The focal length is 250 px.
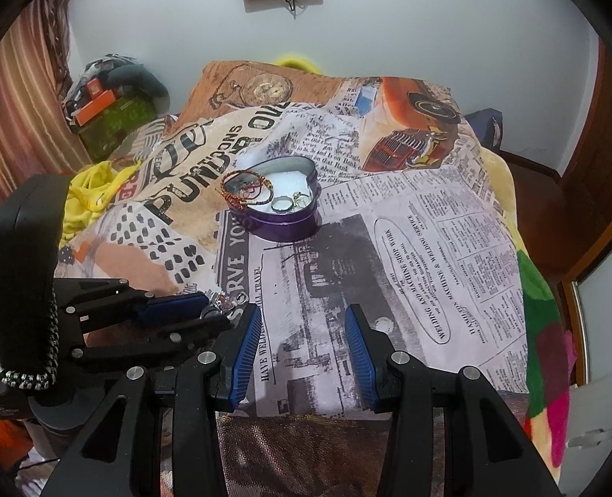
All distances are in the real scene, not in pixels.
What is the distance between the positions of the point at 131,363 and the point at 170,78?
1799 millimetres

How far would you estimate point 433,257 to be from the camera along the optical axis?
0.645 feet

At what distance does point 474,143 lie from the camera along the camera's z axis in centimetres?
35.9

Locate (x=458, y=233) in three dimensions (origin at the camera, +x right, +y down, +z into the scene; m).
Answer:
(0.152, -0.015, 0.210)

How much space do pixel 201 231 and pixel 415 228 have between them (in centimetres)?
21.3

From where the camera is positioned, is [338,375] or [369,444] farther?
[338,375]

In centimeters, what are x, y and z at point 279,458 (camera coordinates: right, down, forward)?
(-1.4, 11.9, 10.1)

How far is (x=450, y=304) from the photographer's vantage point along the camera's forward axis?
0.165 meters

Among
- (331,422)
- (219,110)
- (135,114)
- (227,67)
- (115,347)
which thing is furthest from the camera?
(135,114)

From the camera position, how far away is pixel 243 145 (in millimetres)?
325

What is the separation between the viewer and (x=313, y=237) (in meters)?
0.230

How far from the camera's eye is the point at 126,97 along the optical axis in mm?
1030

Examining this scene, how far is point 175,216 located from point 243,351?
0.204 meters

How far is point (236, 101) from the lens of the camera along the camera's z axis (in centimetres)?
48.3

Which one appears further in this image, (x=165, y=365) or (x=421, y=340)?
(x=421, y=340)

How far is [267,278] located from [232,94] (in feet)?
1.694

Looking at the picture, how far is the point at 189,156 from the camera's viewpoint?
320 mm

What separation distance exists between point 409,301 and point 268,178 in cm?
19.3

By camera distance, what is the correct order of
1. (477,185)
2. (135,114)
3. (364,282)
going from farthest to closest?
1. (135,114)
2. (477,185)
3. (364,282)

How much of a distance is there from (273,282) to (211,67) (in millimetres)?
703

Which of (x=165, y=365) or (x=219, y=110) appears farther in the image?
(x=219, y=110)

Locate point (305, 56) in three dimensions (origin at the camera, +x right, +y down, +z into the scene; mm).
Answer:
(5, -1055, 1046)

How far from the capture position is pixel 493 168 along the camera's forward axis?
0.341m
